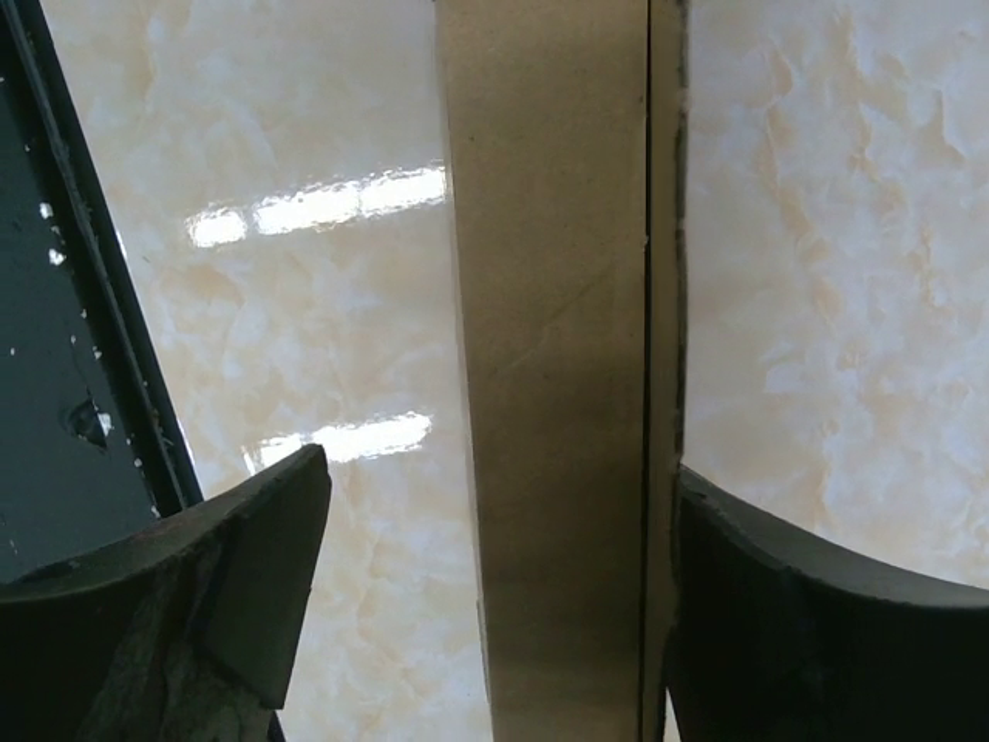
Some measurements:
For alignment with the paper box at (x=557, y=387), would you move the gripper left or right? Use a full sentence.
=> To reach the paper box at (x=557, y=387), the hand has to go right.
